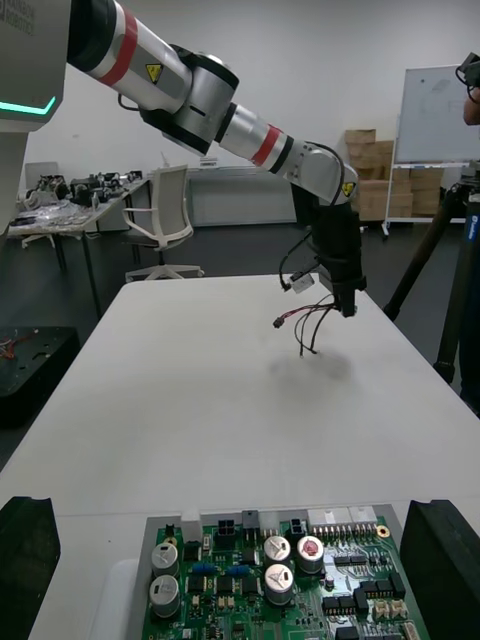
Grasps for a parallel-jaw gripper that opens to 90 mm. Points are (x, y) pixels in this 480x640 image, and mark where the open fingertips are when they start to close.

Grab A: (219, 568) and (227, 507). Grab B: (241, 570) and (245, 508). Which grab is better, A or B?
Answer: A

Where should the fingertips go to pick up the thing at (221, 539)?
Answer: [[223, 572], [224, 505]]

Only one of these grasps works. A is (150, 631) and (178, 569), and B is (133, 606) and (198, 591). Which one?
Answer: B

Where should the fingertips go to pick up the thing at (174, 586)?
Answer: [[117, 607], [215, 592]]

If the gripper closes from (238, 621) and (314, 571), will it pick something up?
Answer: No

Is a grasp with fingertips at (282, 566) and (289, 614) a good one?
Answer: No

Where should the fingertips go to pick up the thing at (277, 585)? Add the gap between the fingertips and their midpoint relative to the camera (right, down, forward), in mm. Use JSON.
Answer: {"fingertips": [[254, 586], [303, 593]], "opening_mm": 32, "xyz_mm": [28, 172, 248]}

